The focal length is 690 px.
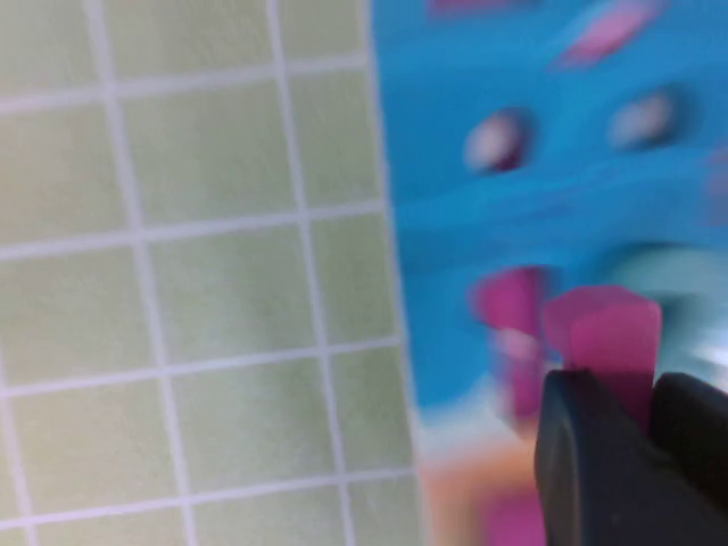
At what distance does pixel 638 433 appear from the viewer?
9.0 cm

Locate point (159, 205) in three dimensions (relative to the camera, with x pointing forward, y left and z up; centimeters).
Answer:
(21.7, 6.4, 2.3)

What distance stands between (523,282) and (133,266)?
121 millimetres

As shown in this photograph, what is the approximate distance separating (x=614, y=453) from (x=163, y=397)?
0.17 meters

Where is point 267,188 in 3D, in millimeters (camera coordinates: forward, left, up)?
(214, 31, 29)

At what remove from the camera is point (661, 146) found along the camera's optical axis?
202mm

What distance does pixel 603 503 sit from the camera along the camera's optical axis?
7.2cm

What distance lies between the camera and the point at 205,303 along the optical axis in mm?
218

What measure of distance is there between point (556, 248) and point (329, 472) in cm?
10.0

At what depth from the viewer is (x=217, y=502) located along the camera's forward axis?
8.81 inches

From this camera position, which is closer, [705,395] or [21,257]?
[705,395]

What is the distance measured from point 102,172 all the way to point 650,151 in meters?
0.17

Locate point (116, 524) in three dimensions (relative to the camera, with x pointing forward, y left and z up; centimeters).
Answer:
(22.6, 8.1, -7.9)

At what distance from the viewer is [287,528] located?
22.4cm

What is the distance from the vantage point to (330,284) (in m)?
0.22

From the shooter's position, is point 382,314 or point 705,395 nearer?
point 705,395

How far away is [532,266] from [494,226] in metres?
0.02

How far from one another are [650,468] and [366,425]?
14.5 cm

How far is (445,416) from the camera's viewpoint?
211 mm

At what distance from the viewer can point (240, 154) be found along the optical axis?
0.704 feet

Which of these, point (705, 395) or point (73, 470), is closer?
point (705, 395)
